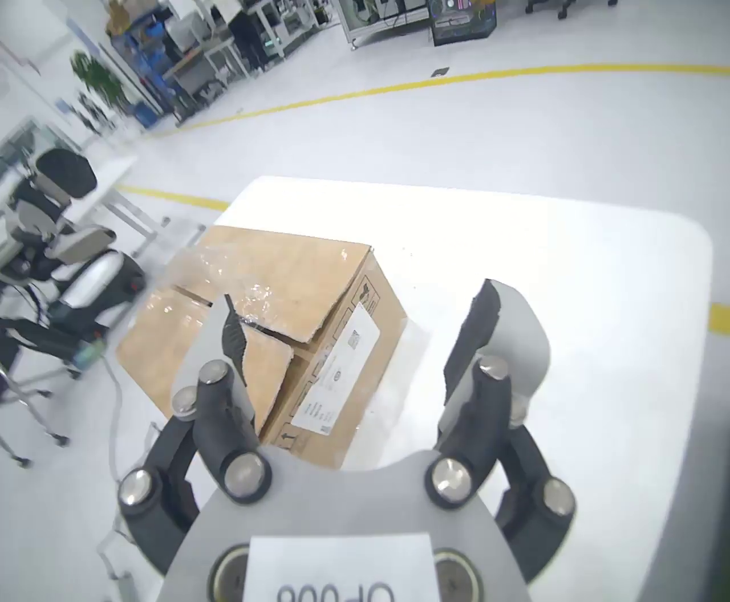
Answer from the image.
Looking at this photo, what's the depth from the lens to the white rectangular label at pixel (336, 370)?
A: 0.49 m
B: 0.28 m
B

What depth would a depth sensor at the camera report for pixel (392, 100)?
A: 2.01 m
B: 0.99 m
A

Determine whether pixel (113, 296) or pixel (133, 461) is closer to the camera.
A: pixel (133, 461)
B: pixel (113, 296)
A

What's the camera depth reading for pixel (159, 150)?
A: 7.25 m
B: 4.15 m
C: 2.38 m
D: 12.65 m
B

